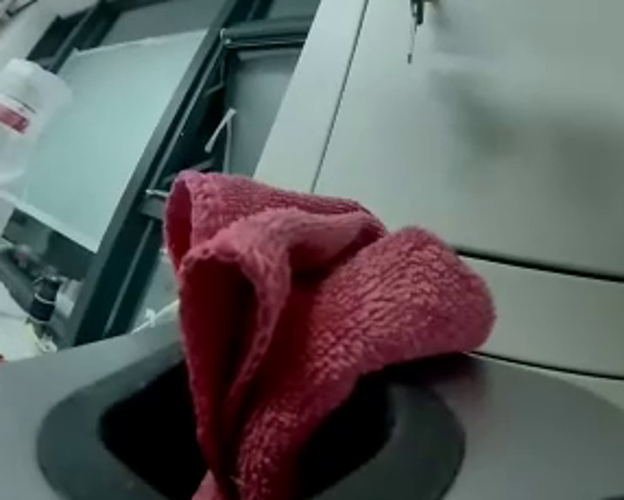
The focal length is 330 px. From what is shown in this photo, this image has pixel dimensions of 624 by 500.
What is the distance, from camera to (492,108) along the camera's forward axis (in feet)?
0.408

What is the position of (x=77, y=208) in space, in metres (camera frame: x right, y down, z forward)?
(-1.113, -0.144, 1.345)

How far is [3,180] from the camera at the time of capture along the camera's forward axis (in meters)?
0.830

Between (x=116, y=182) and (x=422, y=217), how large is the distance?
1.501 metres

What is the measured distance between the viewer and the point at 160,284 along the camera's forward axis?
120.1 cm

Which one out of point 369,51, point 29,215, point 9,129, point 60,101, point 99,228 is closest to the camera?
point 369,51

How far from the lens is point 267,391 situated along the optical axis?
0.079 m

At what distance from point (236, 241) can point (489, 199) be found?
10.0 cm

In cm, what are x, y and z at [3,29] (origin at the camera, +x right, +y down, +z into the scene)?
(-324.2, -211.1, 201.9)

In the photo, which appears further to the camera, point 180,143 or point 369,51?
point 180,143

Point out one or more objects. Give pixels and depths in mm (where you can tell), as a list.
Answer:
- locker door [590,108]
- cloth [295,322]: 81 mm

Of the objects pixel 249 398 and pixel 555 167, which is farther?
pixel 555 167

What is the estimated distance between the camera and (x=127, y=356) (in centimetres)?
7.6

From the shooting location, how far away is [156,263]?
1.217m

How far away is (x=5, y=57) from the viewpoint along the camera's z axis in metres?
1.893

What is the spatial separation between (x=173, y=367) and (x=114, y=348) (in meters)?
0.017

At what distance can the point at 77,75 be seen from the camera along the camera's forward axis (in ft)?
5.621

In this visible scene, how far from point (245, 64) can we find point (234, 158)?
0.448 meters
